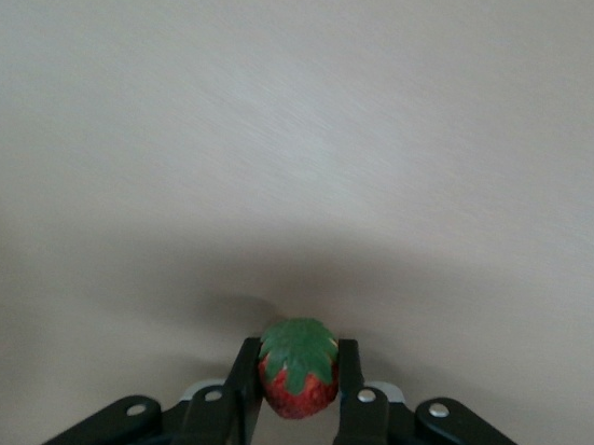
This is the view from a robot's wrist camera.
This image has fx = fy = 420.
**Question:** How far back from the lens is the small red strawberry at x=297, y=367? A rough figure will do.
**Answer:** The camera is 5 in from the small red strawberry at x=297, y=367.

